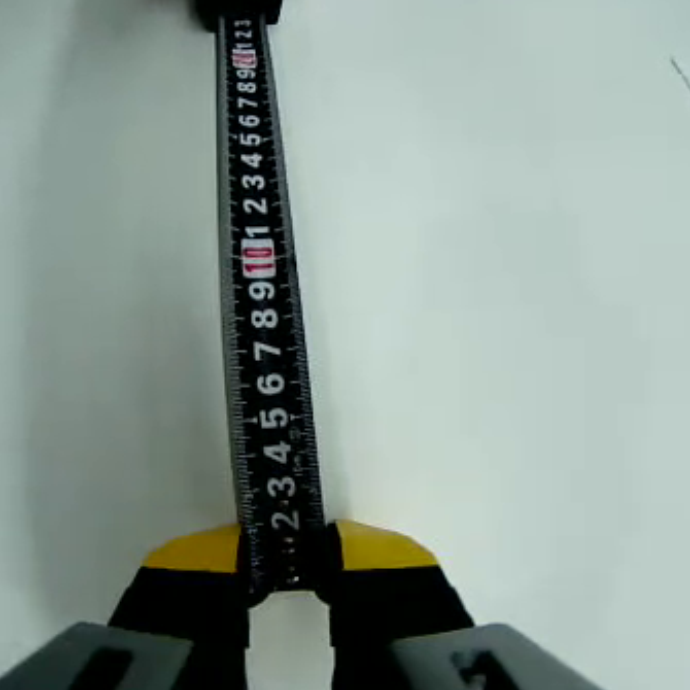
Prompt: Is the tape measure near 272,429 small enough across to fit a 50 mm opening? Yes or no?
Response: yes

